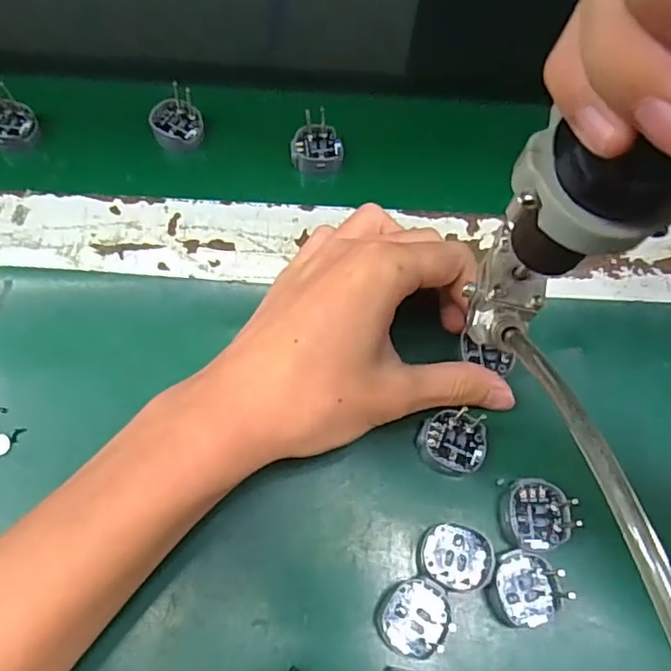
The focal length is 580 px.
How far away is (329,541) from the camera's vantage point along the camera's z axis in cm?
23.7

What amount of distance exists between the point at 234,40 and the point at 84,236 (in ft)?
3.017

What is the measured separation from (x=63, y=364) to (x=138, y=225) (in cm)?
7.9

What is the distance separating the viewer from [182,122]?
32.7cm

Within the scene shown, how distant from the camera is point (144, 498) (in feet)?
0.617

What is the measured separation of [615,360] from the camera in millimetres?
279

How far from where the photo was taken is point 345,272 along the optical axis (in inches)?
8.61

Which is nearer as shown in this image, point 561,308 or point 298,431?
point 298,431

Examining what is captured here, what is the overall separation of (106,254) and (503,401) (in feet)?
0.661

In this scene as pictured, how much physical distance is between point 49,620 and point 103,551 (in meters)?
0.024

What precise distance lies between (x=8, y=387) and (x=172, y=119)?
0.169 meters

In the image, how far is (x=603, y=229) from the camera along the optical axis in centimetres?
13.7

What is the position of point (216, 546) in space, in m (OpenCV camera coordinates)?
(-0.048, 0.085, 0.233)

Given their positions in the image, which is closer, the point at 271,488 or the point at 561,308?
the point at 271,488

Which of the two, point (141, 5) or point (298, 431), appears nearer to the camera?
point (298, 431)

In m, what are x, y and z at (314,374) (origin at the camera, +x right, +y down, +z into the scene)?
(-0.008, 0.014, 0.210)

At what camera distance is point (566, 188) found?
13.8 centimetres

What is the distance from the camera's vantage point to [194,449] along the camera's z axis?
0.198 m

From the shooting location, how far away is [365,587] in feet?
0.764

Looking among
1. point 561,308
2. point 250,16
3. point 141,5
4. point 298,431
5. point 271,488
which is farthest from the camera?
point 250,16

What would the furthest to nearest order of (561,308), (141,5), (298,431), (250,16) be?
(250,16) > (141,5) > (561,308) > (298,431)

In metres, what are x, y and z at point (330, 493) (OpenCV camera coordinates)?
(-0.002, 0.066, 0.242)

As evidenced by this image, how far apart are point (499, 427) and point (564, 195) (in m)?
0.150
